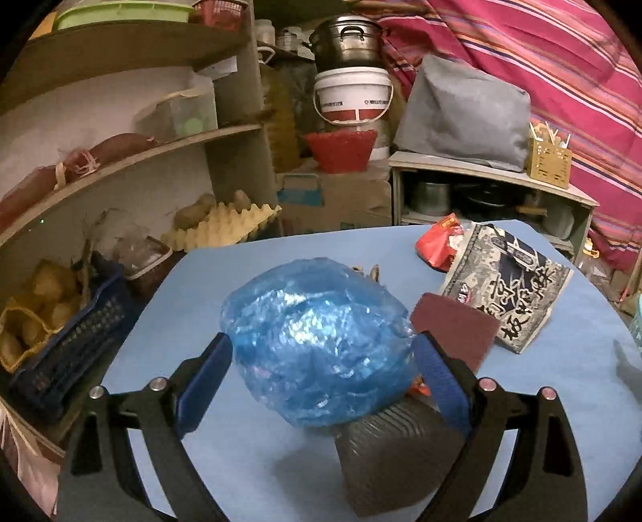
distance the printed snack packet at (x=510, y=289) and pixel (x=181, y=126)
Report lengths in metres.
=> The distance is about 0.655 metres.
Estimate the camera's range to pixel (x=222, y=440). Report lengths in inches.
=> Close to 5.9 inches.
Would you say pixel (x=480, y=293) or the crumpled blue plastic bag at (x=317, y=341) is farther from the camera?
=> It's pixel (x=480, y=293).
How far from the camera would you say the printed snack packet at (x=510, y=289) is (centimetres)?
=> The camera is 17.4 centimetres from the printed snack packet at (x=510, y=289).
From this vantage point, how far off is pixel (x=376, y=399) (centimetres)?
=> The depth is 11.3 centimetres.
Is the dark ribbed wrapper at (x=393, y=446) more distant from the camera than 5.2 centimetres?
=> Yes.
